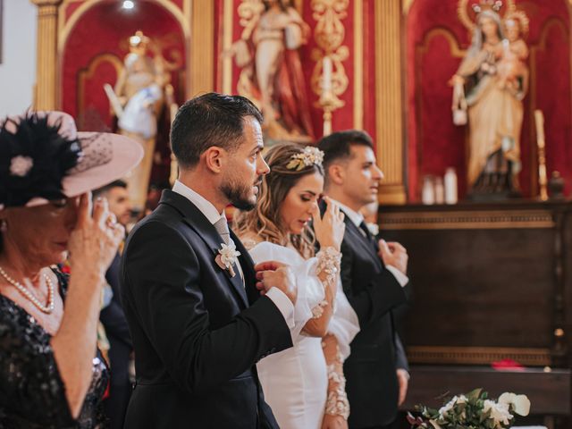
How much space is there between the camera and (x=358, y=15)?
24.3 ft

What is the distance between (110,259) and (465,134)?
20.6ft

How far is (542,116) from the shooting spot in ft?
23.6

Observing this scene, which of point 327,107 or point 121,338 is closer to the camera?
point 121,338

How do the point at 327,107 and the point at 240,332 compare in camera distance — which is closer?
the point at 240,332

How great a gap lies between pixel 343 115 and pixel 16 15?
3441 mm

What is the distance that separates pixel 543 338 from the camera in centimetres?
663

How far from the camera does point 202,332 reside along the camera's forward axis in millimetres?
1919

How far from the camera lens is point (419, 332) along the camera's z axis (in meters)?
6.92

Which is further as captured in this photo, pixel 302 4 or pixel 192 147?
pixel 302 4

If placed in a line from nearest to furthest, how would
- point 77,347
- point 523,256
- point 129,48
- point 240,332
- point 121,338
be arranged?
point 77,347, point 240,332, point 121,338, point 523,256, point 129,48

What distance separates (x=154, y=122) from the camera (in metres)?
7.86

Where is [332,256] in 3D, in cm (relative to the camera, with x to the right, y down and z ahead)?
(15, 14, 281)

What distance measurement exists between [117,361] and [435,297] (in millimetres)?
3189

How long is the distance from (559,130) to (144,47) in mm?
3744

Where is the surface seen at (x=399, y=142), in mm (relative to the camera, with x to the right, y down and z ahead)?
(954, -602, 7234)

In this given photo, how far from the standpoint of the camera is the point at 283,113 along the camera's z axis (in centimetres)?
736

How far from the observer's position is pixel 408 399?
18.1ft

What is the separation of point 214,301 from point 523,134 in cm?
591

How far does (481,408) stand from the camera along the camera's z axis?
2.61m

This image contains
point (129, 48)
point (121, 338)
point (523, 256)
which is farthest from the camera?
point (129, 48)

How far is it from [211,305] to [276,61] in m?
5.48

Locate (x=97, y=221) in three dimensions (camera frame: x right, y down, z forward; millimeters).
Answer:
(-367, 13, 1685)
